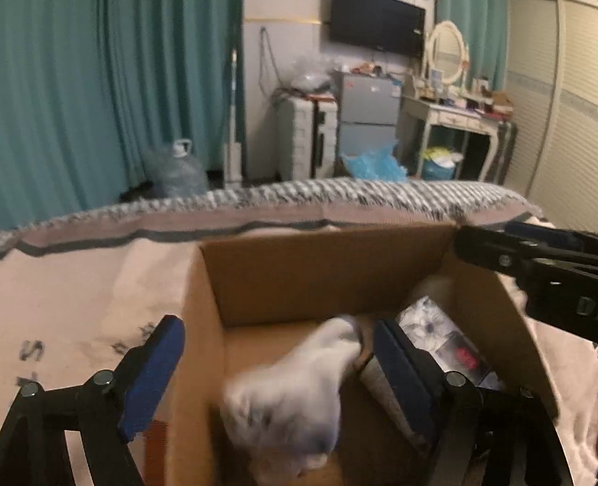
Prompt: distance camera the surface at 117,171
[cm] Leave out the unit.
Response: 157.8

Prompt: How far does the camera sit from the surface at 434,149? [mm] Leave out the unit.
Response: 1851

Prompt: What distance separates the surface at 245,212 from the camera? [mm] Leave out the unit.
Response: 384

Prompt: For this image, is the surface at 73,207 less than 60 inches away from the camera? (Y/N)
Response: Y

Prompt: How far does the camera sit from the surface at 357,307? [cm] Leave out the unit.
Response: 26.8

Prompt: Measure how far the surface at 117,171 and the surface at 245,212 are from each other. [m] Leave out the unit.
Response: 1.698

